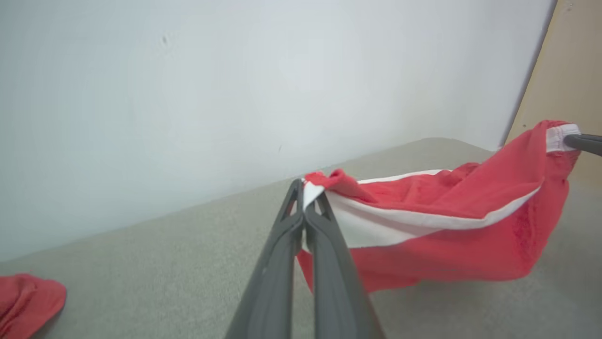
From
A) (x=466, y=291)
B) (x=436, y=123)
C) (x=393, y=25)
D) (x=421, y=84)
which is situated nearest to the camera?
(x=466, y=291)

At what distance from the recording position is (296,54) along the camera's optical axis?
0.483 meters

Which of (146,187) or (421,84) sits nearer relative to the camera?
(146,187)

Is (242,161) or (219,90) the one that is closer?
(219,90)

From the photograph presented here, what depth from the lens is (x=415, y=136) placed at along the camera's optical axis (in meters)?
0.765

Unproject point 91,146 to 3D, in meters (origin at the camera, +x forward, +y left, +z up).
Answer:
(0.376, 0.362, 0.058)

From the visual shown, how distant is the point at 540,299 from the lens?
23.1cm

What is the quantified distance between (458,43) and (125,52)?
896mm

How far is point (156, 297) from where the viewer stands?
244 millimetres

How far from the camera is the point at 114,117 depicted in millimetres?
377

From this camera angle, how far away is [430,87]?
713mm

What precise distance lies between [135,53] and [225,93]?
0.507 feet

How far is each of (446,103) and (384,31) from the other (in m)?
0.388

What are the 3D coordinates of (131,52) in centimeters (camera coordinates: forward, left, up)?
(35.7, 27.8, 20.9)

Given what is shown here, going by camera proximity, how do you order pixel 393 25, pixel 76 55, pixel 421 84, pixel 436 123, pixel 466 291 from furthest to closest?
pixel 436 123 > pixel 421 84 > pixel 393 25 > pixel 76 55 > pixel 466 291

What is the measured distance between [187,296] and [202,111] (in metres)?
0.334

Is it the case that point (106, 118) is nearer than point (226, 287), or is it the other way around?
point (226, 287)

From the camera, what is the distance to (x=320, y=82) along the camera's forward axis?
534 millimetres

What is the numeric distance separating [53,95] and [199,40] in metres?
0.246

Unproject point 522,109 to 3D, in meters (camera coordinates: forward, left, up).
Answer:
(1.024, -1.059, 0.335)

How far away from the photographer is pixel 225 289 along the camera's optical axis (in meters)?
0.250

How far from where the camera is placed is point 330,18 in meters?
0.488

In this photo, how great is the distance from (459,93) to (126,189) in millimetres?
1030
